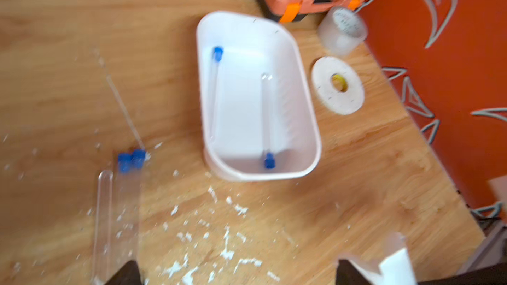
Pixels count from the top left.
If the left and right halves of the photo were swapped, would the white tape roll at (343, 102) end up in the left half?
yes
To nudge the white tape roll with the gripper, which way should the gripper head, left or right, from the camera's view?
right
